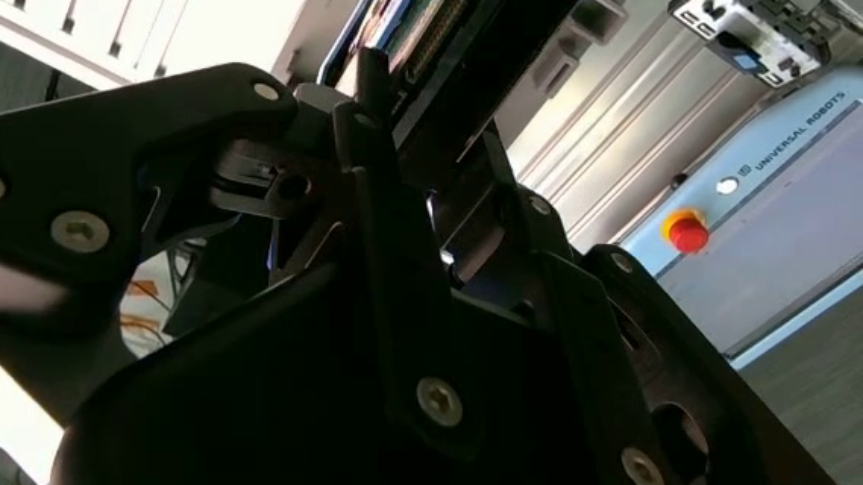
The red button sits 49 cm from the camera.
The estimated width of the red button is 3 cm.
